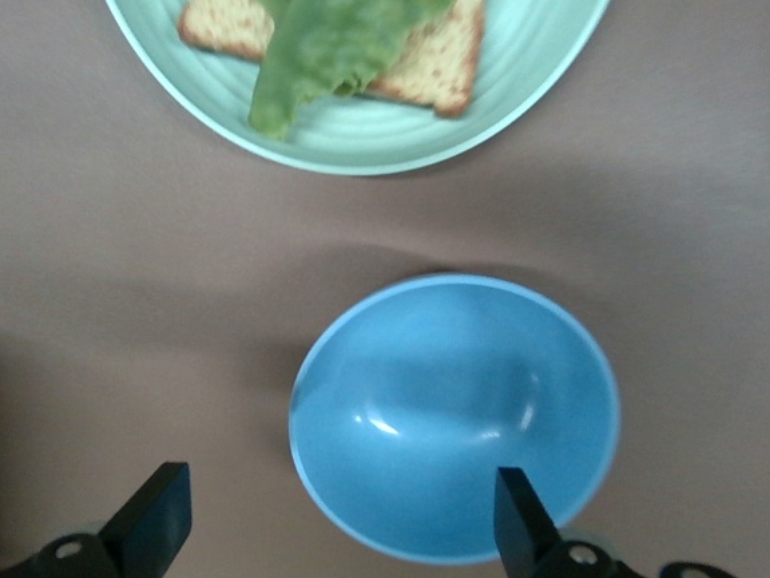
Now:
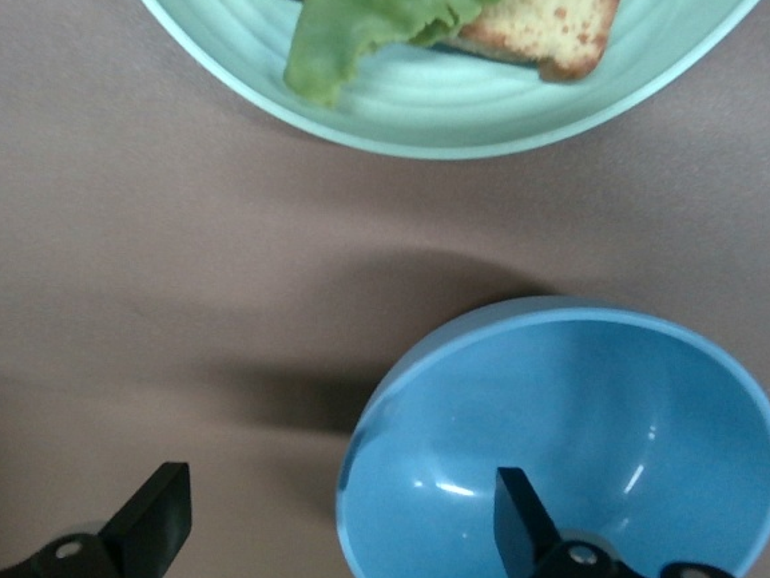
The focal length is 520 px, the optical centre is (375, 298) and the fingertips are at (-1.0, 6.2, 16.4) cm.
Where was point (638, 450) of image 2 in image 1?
[525, 393]
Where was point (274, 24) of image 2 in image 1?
[244, 82]
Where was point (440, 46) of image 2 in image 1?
[360, 96]
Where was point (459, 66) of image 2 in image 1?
[378, 108]
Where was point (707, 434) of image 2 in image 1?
[568, 378]
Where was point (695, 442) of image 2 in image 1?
[560, 382]
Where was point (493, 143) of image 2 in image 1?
[398, 163]
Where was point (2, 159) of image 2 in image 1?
[46, 181]
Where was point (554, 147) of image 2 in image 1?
[441, 165]
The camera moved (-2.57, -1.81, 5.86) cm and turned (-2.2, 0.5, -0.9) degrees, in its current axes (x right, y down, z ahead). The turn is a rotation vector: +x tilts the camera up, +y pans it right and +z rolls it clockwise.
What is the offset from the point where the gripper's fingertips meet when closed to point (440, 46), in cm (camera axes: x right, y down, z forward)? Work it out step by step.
Match in image 1: (360, 96)
Lens distortion: small
Without the rotation = (360, 96) rotated by (2.2, -0.5, 0.9) degrees = (359, 72)
Parallax in x = 359 - 440 = -81 px
Pixels from centre = 359 - 375 = -16 px
Depth = (focal length · move right - pixels from centre · move ahead) / parallax = (520 · (-2.57) - (-16) · 5.86) / (-81) = (-1336.4 - (-93.76)) / (-81) = -1242.64 / (-81) = 15.3 cm
Right of the camera = (x - centre x) · depth / focal length = (440 - 375) · 15.3 / 520 = 1.9 cm
Down from the camera = (y - centre y) · depth / focal length = (46 - 298) · 15.3 / 520 = -7.4 cm
Offset = (right, down, depth) - fingertips = (1.9, -7.4, 15.3) - (-1.0, 6.2, 16.4) = (2.9, -13.6, -1.1) cm
Would closing now pinch that exact spot? no
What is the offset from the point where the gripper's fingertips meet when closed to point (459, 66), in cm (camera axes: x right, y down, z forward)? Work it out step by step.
Match in image 1: (378, 108)
Lens distortion: small
Without the rotation = (378, 108) rotated by (2.2, -0.5, 0.9) degrees = (377, 85)
Parallax in x = 377 - 459 = -82 px
Pixels from centre = 377 - 375 = 2 px
Depth = (focal length · move right - pixels from centre · move ahead) / parallax = (520 · (-2.57) - 2 · 5.86) / (-82) = (-1336.4 - 11.72) / (-82) = -1348.12 / (-82) = 16.4 cm
Right of the camera = (x - centre x) · depth / focal length = (459 - 375) · 16.4 / 520 = 2.6 cm
Down from the camera = (y - centre y) · depth / focal length = (66 - 298) · 16.4 / 520 = -7.3 cm
Offset = (right, down, depth) - fingertips = (2.6, -7.3, 16.4) - (-1.0, 6.2, 16.4) = (3.6, -13.5, 0.0) cm
Would closing now pinch that exact spot? no
